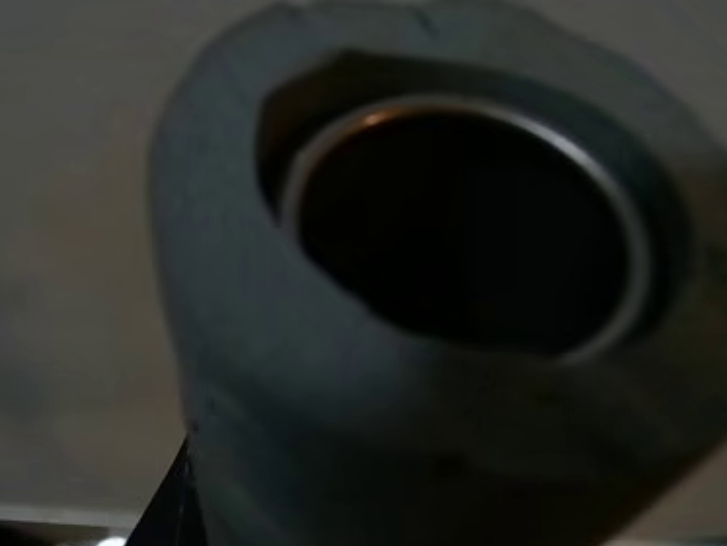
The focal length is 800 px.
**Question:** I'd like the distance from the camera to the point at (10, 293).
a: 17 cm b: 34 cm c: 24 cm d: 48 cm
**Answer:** b

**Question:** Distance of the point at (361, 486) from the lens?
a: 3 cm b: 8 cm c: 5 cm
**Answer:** c

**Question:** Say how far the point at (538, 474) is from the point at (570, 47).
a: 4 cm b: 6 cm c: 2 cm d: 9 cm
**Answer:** a

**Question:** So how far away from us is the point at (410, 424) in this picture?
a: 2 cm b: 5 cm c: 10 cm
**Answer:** b

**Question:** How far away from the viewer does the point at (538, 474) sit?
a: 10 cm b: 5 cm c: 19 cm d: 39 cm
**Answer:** b

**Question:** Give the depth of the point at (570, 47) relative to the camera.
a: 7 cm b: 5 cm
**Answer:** a

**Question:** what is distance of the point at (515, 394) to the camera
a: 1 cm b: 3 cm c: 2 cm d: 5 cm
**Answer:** d

